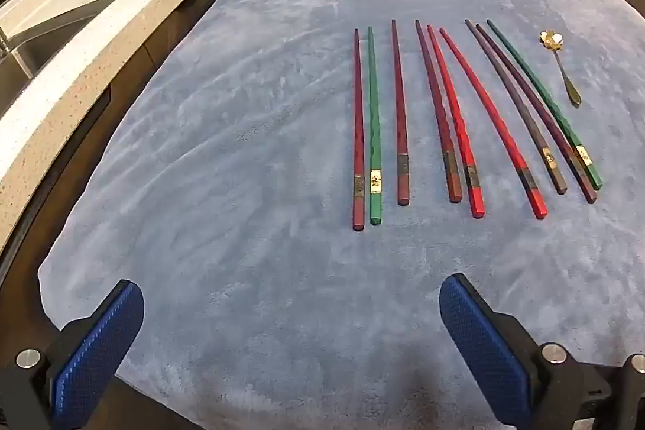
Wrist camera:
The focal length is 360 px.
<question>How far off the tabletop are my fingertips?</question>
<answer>83 mm</answer>
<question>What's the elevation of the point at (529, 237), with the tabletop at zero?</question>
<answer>0 mm</answer>
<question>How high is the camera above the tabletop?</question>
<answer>204 mm</answer>
